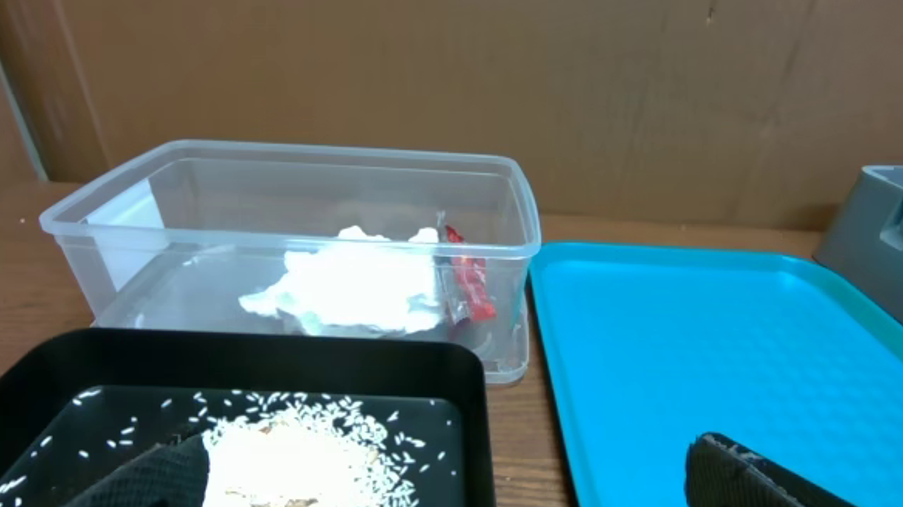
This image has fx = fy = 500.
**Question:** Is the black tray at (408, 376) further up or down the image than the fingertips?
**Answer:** Up

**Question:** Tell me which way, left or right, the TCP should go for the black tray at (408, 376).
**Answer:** Left

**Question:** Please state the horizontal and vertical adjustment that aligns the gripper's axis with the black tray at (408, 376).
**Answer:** Left by 2.6 cm, down by 12.9 cm

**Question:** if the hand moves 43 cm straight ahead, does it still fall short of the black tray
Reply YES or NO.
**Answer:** NO

